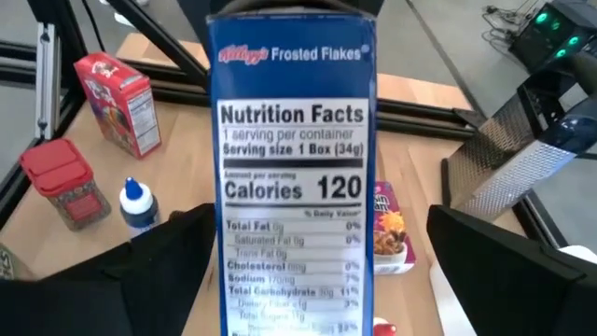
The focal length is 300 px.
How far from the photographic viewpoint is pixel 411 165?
53.1 centimetres

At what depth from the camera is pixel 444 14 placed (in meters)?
3.370

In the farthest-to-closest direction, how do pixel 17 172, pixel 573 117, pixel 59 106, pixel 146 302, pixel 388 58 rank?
pixel 388 58 > pixel 59 106 > pixel 17 172 > pixel 573 117 > pixel 146 302

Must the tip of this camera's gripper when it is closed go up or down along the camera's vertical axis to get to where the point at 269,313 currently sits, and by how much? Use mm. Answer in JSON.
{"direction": "down", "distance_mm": 18}

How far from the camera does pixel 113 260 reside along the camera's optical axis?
64mm

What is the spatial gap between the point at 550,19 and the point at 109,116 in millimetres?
3771

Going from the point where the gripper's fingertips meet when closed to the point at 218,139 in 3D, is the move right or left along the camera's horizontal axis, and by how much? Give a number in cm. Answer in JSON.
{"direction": "left", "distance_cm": 2.9}

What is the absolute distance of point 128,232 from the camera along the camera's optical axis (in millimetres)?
361

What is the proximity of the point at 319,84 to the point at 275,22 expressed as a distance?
0.017 metres

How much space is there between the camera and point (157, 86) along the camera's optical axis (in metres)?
0.510

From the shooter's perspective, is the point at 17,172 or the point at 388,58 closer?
the point at 17,172

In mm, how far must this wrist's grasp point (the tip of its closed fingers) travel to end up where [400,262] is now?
295

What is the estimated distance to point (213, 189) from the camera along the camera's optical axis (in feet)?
1.385

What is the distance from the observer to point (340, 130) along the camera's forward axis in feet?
0.227

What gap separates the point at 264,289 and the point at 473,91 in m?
2.851

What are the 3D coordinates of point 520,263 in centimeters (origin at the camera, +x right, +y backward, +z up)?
(5.1, -6.9, -2.2)

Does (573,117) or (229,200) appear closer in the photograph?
(229,200)

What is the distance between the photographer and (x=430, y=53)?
8.855 feet

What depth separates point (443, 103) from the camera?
0.664 metres

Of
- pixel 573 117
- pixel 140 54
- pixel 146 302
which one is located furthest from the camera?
pixel 140 54

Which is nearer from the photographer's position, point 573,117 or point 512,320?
point 512,320

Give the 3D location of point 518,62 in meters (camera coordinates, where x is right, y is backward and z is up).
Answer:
(2.192, -2.985, 1.034)

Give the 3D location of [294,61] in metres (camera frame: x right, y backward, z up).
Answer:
(-0.001, -0.068, 0.024)

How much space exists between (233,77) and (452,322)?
15.37 inches

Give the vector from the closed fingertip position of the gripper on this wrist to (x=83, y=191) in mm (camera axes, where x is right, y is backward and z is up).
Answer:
(-235, -207, -8)

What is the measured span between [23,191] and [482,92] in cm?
285.8

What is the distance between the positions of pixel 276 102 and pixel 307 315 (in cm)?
5.3
